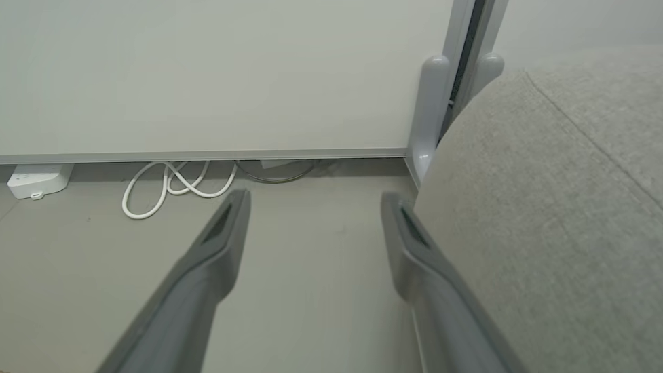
| the spot at [295, 293] rearward offset from the spot at [219, 266] | 37.9 cm |
| the spot at [295, 293] distance from the spot at [582, 281] | 37.7 cm |
| depth at the spot at [102, 3] | 40.8 cm |
| the spot at [233, 255] depth estimate | 8.3 cm |
